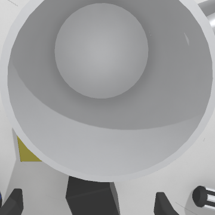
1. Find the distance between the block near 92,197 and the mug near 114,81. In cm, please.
9.8
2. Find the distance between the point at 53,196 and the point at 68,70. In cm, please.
13.0
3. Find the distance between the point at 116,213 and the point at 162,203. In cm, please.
5.5
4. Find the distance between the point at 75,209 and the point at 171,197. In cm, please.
10.4
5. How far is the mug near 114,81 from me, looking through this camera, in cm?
19.6
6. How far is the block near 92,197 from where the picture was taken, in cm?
19.3
